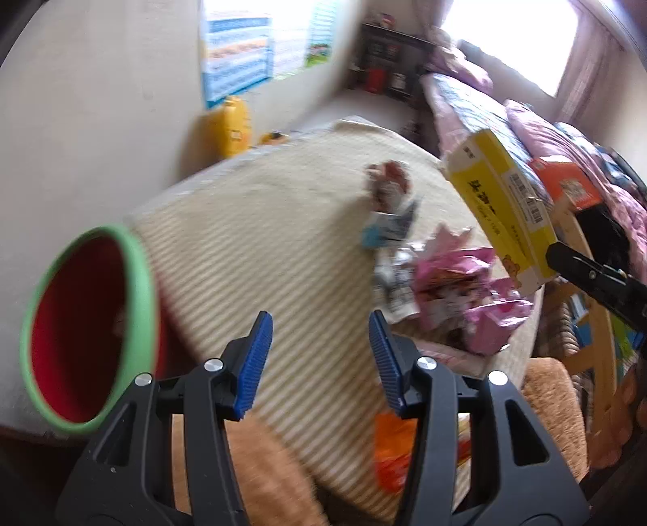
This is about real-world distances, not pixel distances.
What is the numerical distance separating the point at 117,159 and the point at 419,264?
1.960 ft

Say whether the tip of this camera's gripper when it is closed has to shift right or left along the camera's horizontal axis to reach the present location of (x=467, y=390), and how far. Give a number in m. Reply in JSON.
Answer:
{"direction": "right", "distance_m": 0.049}

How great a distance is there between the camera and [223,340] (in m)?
0.207

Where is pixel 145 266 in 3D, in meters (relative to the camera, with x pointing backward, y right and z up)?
(-0.190, -0.164, -0.012)

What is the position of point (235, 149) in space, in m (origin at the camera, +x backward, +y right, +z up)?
(-0.692, -0.268, 0.322)

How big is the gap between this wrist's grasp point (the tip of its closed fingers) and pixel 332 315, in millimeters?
113

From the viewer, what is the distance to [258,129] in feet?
3.089

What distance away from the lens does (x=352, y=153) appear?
0.420 metres

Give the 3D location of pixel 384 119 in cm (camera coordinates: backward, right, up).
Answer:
(-168.5, 48.3, 103.7)

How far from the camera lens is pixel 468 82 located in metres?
1.477

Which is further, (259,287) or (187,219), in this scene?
(187,219)

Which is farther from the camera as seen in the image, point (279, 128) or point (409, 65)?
point (409, 65)

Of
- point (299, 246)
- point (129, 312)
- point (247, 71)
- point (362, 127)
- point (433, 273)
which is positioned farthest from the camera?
point (247, 71)

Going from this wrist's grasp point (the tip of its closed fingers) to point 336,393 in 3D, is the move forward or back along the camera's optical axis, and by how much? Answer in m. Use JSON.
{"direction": "forward", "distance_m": 0.064}

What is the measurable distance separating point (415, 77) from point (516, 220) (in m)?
2.563

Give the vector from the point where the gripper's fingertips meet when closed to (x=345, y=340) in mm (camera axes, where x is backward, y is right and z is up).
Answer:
(-96, 22, -47)

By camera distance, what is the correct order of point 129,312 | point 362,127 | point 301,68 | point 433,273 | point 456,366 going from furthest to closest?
1. point 301,68
2. point 362,127
3. point 433,273
4. point 456,366
5. point 129,312

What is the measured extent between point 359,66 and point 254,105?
5.856 ft

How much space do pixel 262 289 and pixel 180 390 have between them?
0.595 feet

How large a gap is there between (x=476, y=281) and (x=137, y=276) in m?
0.340

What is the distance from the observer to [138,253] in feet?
0.626

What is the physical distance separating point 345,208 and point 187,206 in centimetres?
21.4

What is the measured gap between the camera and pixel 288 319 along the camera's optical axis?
0.231 meters

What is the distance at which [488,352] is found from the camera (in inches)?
7.49

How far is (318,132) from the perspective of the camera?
451mm

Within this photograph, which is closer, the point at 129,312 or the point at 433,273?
the point at 129,312

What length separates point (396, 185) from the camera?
0.982 feet
